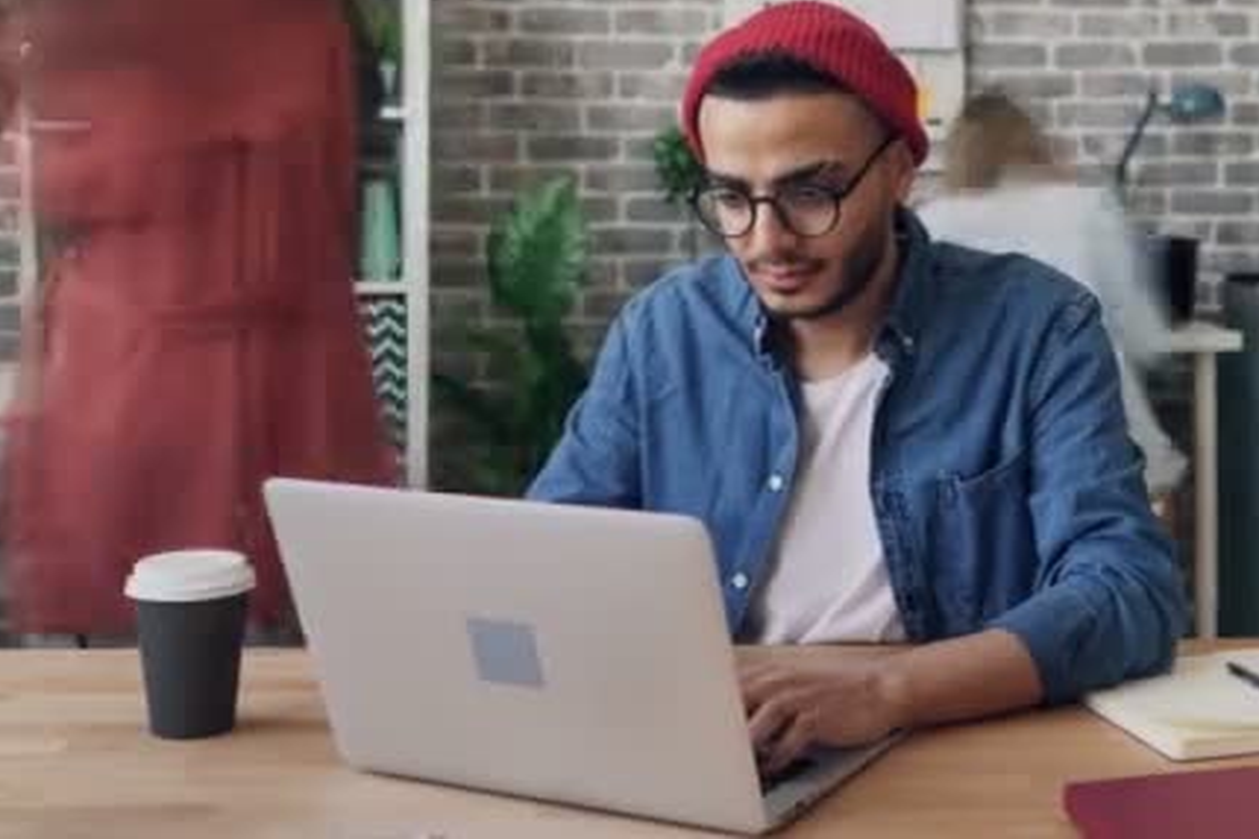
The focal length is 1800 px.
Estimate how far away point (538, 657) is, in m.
1.13
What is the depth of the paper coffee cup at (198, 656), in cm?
132.4
